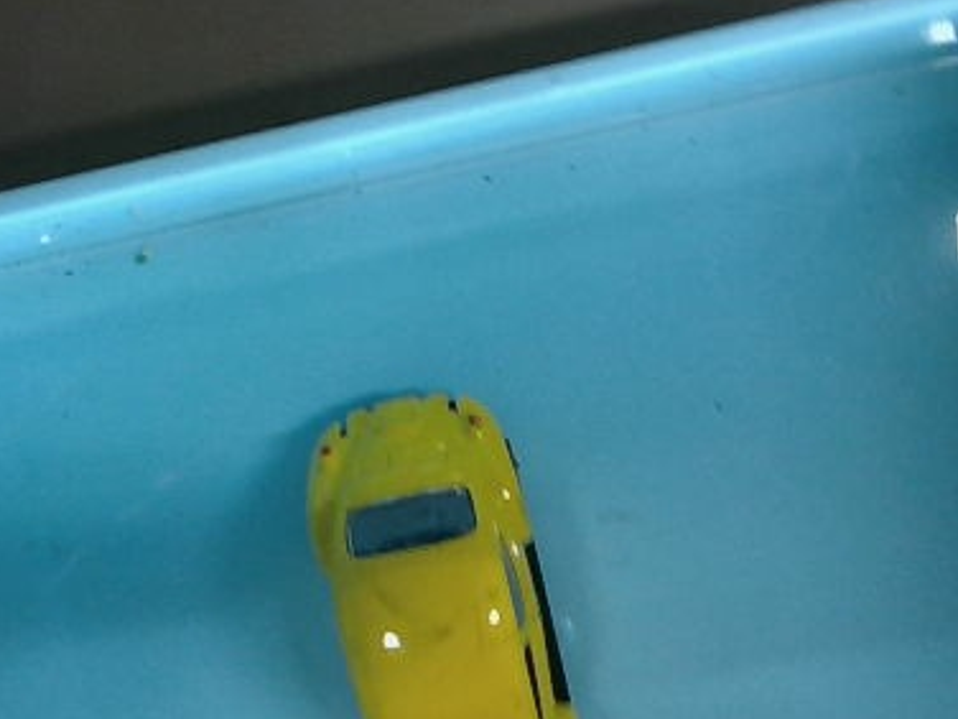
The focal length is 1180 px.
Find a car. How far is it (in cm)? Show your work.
Position in the image: (419, 518)
Edge pixels: (342, 636), (543, 589)
Size in the image = sqrt((543 - 342)^2 + (636 - 589)^2) = 206 px
True size ≈ 4.5 cm
Depth = focal length * true size / size in the image = 1180 * 4.5 / 206 = 25.8 cm
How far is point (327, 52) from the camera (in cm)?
27.3
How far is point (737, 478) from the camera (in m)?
0.268
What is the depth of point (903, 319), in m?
0.265
